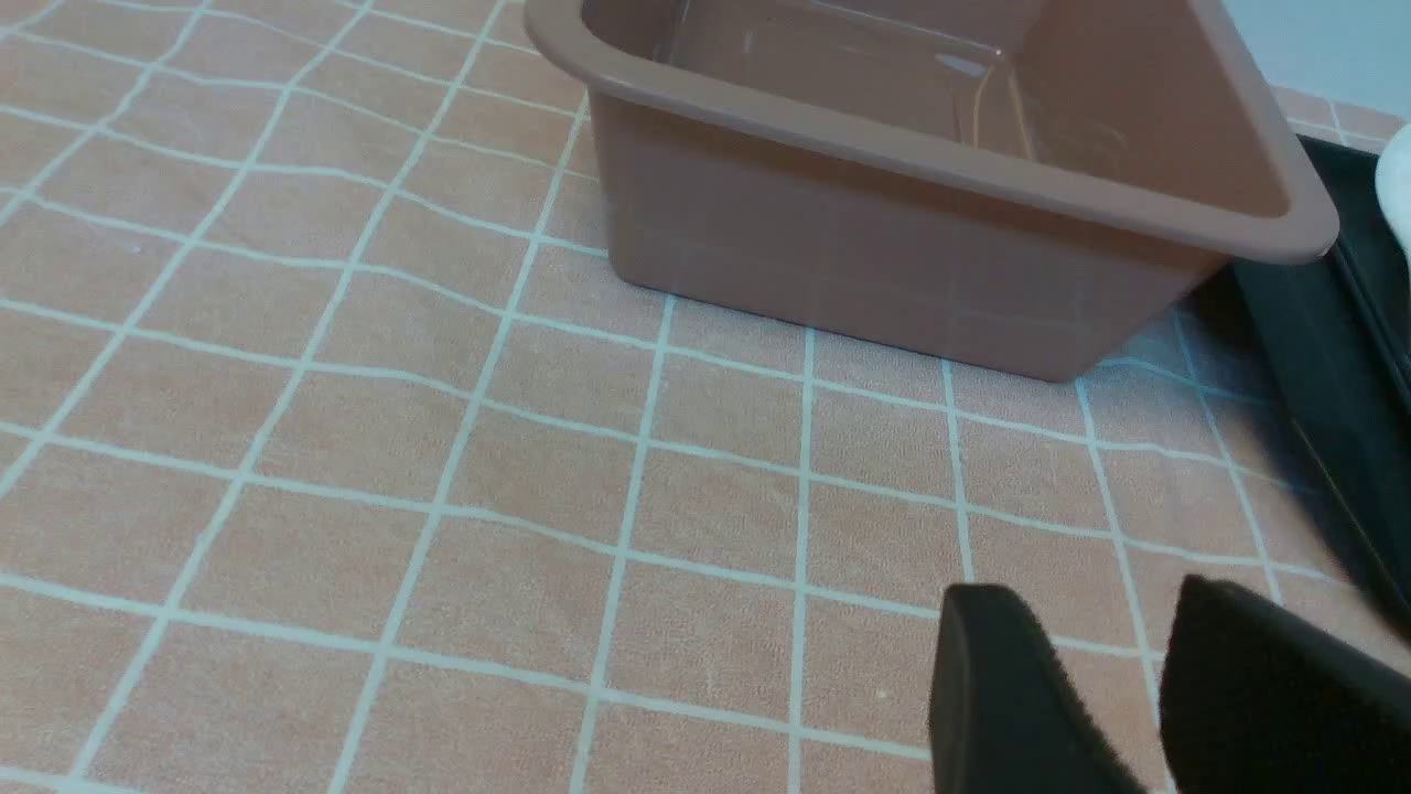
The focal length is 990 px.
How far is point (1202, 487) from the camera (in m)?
0.325
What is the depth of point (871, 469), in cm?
29.6
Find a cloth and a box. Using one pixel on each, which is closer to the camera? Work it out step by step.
Cloth: at (441, 495), depth ≈ 25.4 cm
Box: at (860, 264), depth ≈ 29.3 cm
Comparison: 25.4 < 29.3
Answer: cloth
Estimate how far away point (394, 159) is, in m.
0.343
